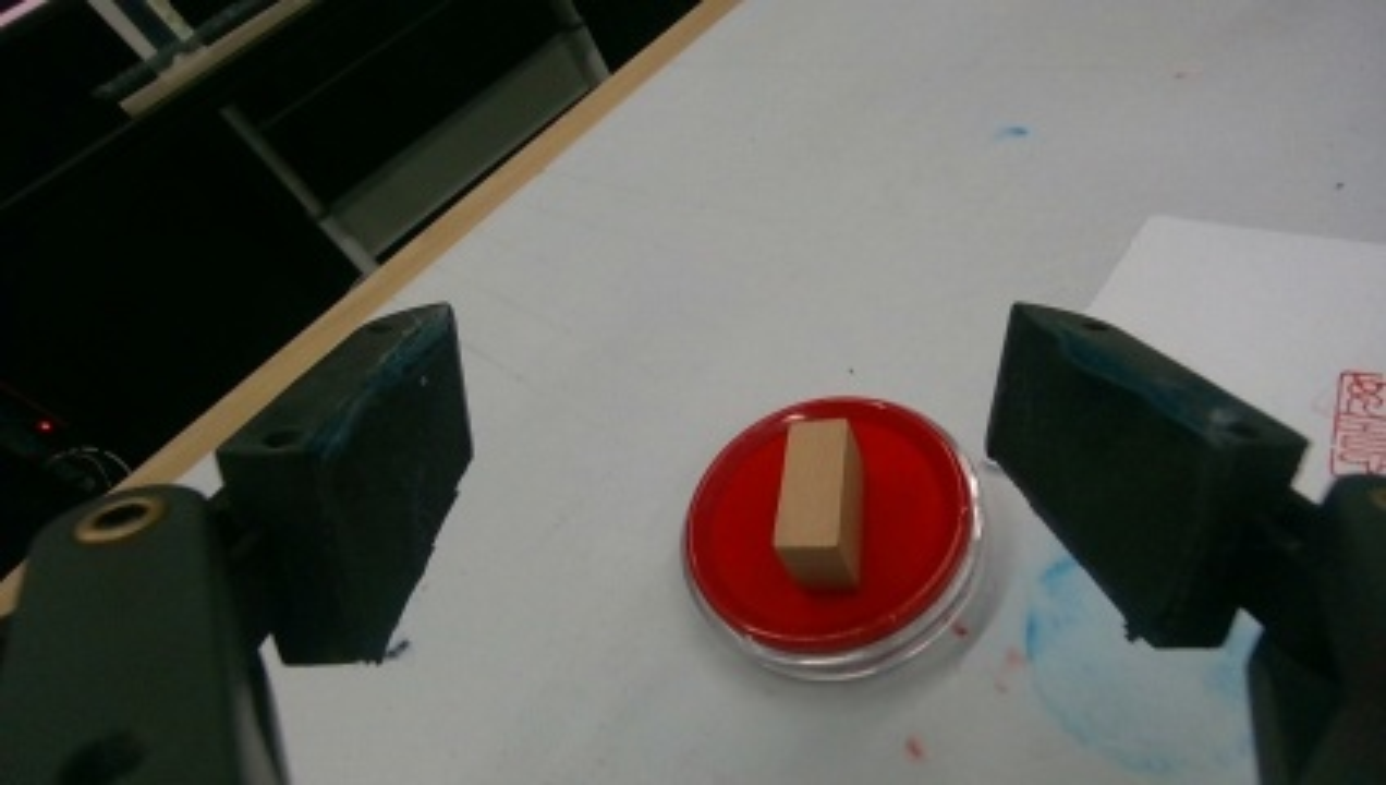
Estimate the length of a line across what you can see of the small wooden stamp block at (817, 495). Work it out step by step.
Actual size ≈ 4.0 cm
Edges: (817, 420), (817, 587)
Size in pixels = 587 − 420 = 167 px
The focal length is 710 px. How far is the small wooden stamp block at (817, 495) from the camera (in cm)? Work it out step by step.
Distance from the camera = focal length × actual size / size in pixels = 710 × 4.0 / 167 = 17.0 cm
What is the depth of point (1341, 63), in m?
0.235
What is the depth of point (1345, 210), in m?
0.198
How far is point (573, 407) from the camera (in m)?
0.276
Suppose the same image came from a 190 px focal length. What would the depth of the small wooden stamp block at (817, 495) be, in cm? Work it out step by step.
Distance from the camera = focal length × actual size / size in pixels = 190 × 4.0 / 167 = 4.6 cm
